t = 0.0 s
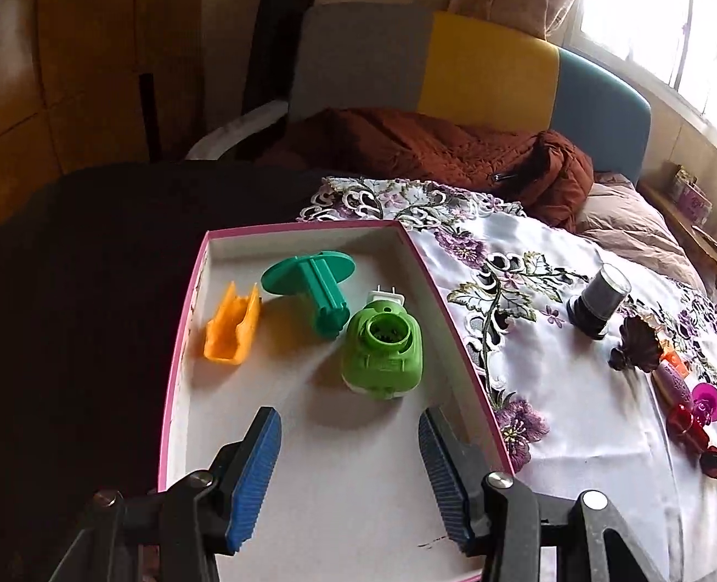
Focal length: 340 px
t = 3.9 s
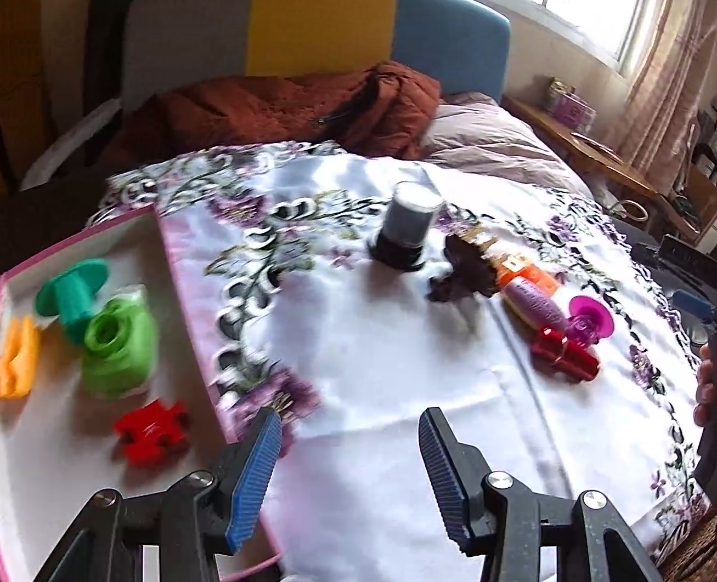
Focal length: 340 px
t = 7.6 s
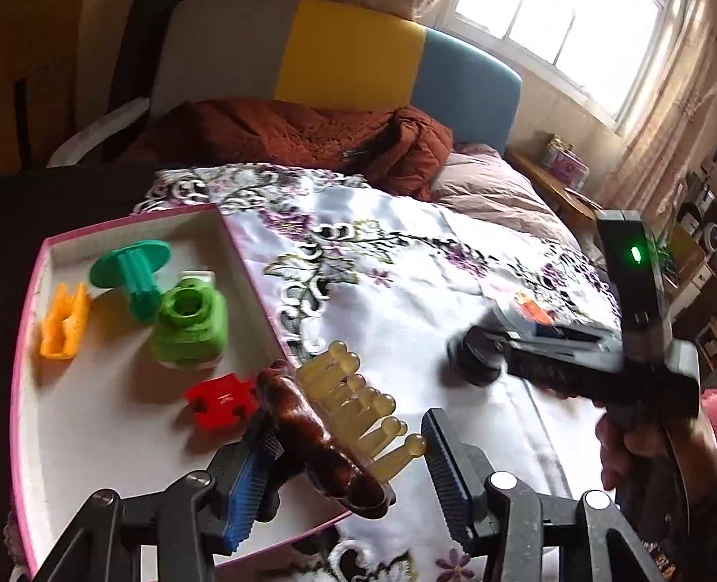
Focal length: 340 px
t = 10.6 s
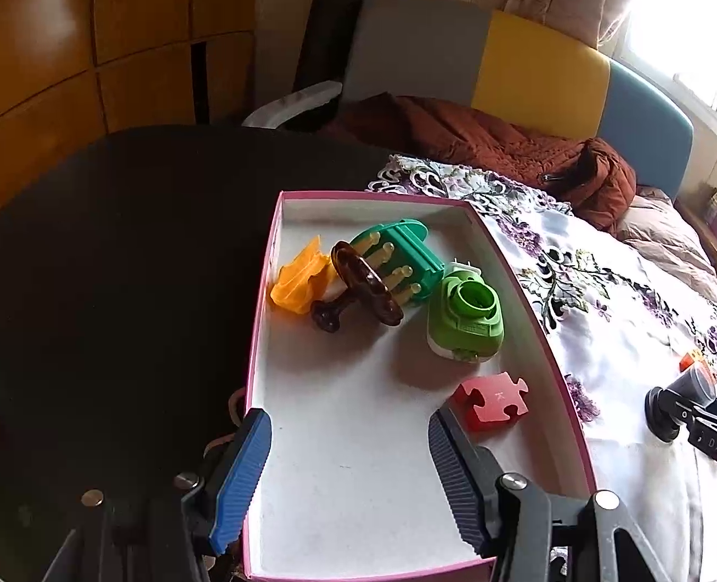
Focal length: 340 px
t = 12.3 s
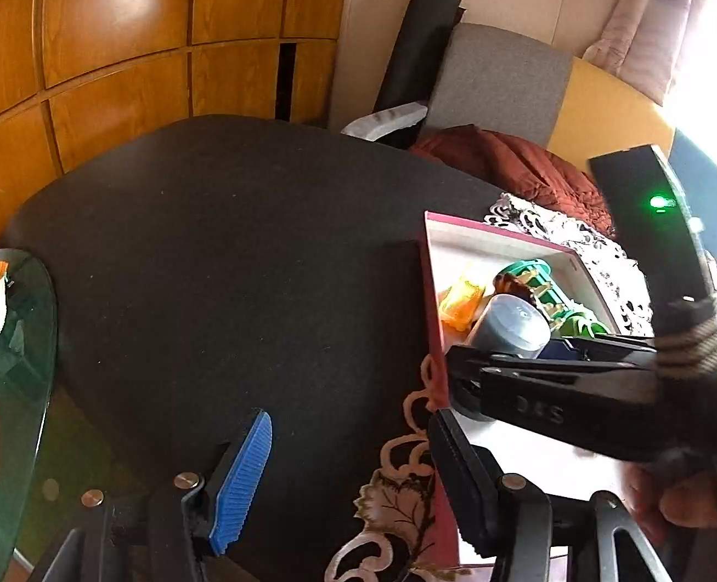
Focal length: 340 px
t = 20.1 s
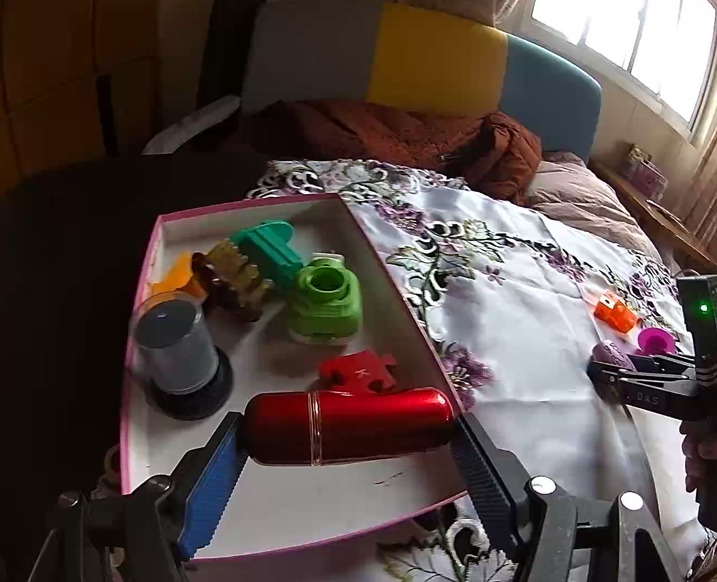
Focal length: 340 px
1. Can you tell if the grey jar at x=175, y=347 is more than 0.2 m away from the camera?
No.
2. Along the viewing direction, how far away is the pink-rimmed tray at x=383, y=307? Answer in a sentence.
The camera is 0.255 m from the pink-rimmed tray at x=383, y=307.
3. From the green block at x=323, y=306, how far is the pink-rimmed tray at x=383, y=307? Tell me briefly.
Looks like 0.058 m.
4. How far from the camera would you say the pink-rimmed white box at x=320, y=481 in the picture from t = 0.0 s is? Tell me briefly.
About 0.170 m.
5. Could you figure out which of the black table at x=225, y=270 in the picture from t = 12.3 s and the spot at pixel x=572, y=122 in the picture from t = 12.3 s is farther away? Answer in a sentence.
The spot at pixel x=572, y=122 in the picture from t = 12.3 s is further.
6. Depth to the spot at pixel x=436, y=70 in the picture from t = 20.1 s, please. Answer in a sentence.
Its depth is about 0.797 m.
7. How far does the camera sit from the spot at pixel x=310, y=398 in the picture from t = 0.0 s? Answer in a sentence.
That's 0.210 m.
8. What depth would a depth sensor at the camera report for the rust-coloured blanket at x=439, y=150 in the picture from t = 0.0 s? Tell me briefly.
Somewhere near 0.683 m.
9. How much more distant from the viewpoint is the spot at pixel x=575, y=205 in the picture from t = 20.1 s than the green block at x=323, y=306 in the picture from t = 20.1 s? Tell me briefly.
Around 0.406 m deeper.
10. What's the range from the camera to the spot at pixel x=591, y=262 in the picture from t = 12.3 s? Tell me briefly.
0.379 m, roughly.
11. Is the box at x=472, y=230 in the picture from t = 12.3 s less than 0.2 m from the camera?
No.
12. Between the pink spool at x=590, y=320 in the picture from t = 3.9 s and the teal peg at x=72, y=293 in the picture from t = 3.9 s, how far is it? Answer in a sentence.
The distance is about 0.433 m.
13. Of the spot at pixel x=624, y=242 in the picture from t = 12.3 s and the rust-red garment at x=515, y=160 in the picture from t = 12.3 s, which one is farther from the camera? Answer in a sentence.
It's the rust-red garment at x=515, y=160 in the picture from t = 12.3 s.
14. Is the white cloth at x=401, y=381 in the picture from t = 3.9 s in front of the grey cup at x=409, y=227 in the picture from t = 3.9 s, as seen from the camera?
Yes.
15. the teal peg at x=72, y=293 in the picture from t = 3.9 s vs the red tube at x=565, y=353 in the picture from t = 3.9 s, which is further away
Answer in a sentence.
The red tube is more distant.
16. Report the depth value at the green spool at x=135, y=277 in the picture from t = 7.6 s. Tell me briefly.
0.207 m from the camera.
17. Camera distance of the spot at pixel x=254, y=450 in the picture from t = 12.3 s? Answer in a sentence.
The camera is 0.091 m from the spot at pixel x=254, y=450 in the picture from t = 12.3 s.
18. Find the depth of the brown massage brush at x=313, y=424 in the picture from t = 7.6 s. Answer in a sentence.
The camera is 0.083 m from the brown massage brush at x=313, y=424 in the picture from t = 7.6 s.
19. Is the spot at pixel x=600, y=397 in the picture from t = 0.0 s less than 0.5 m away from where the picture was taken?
Yes.
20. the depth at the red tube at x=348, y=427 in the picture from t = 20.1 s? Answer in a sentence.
The red tube at x=348, y=427 in the picture from t = 20.1 s sits about 0.101 m away.
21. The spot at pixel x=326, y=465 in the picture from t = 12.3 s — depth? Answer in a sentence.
I'd estimate 0.168 m.
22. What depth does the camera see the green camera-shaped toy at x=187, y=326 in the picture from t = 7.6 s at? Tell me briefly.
0.189 m.
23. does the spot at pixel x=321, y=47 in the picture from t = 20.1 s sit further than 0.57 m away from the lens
Yes.
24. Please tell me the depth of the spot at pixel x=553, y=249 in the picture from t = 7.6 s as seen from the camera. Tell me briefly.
0.599 m.
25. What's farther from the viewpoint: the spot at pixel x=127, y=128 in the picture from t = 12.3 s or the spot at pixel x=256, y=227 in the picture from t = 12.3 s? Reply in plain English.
Farther: the spot at pixel x=127, y=128 in the picture from t = 12.3 s
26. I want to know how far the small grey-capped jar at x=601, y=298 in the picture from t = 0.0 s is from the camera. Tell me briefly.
Estimated at 0.273 m.
